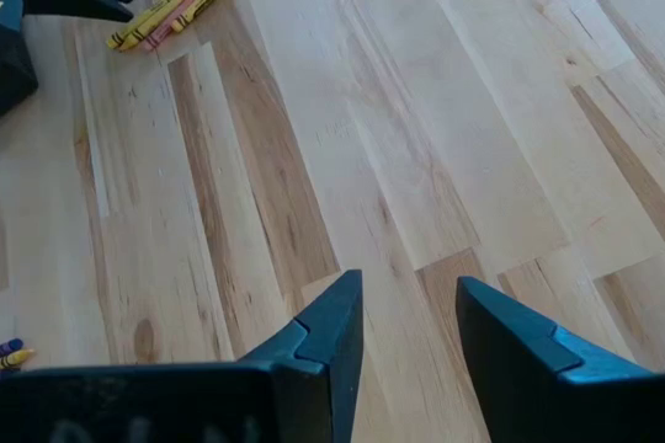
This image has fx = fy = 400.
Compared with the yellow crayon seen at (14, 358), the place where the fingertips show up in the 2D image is higher.
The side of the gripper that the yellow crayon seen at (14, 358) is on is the left.
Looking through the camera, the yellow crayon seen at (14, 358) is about 29.8 cm away.
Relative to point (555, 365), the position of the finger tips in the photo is higher.
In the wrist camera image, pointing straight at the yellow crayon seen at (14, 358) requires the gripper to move down.
